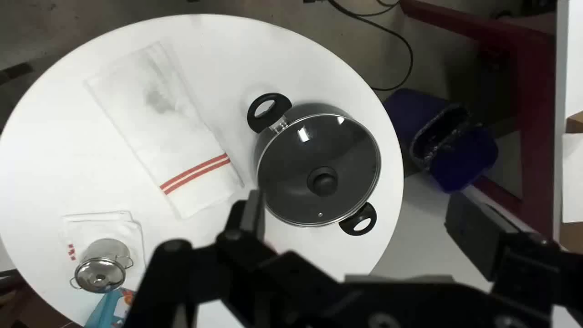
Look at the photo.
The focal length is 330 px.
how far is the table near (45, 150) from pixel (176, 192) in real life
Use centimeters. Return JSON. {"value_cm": 24.5}
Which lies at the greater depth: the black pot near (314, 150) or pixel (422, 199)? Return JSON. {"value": "pixel (422, 199)"}
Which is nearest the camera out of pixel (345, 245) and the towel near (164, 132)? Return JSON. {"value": "towel near (164, 132)"}
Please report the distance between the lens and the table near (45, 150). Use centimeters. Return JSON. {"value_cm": 62.5}
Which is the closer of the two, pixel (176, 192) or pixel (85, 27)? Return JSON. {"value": "pixel (176, 192)"}
